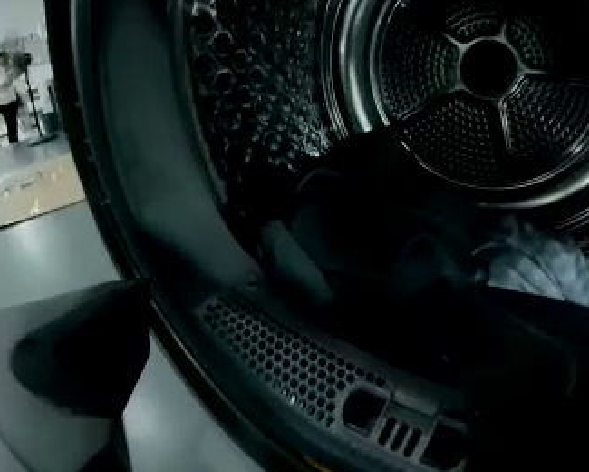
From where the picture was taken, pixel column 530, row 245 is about 9 inches away.
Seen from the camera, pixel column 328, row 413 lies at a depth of 7 inches.
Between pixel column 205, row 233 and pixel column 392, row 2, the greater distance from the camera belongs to pixel column 392, row 2.
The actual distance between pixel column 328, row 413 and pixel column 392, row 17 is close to 21 inches.
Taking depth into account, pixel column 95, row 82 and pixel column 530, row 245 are 15 inches apart.
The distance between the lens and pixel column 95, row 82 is 5 inches.
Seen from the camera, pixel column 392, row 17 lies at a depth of 14 inches.
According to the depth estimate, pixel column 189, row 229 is 8 inches from the camera.
